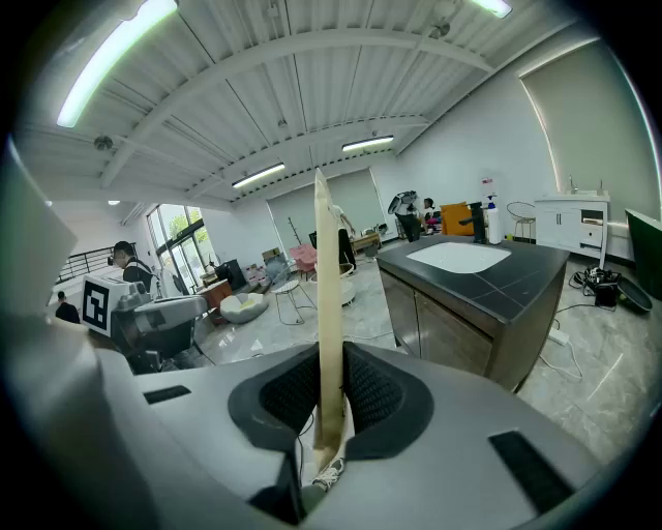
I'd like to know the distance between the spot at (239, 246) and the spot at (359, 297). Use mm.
4565 millimetres.
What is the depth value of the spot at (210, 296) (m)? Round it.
2.49 metres.
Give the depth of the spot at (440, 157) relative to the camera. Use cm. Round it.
280 centimetres.
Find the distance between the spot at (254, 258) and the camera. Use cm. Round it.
492 centimetres.
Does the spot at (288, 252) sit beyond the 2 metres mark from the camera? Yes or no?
Yes.
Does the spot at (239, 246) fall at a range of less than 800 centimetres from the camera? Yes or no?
Yes.
